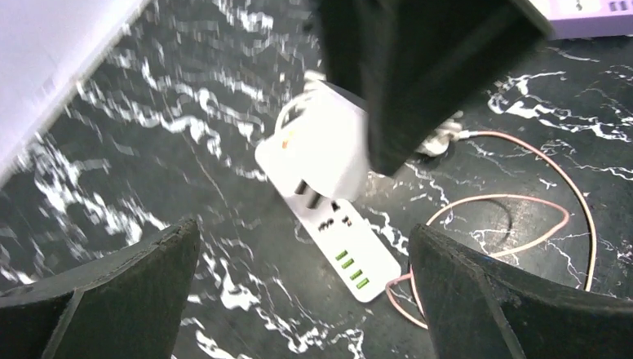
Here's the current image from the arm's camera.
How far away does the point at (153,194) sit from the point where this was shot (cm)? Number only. 40.2
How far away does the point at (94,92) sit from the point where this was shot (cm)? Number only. 46.6
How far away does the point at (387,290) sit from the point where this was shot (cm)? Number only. 33.3
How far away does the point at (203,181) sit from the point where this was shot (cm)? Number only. 40.1
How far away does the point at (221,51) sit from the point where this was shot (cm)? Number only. 46.3
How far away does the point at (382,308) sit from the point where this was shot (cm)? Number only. 33.2
